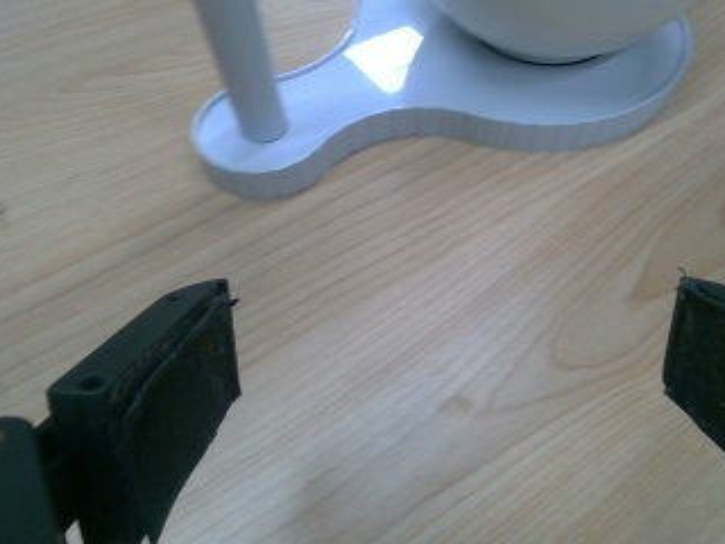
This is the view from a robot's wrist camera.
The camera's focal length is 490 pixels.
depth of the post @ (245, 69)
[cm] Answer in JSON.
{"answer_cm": 17.7}

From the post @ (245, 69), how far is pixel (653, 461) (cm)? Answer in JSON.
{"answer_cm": 18.6}

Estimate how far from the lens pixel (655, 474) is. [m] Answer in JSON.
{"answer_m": 0.140}

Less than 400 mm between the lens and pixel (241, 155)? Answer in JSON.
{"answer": true}

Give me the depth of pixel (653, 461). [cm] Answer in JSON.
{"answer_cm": 14.2}

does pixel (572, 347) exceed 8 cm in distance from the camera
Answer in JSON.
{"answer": true}

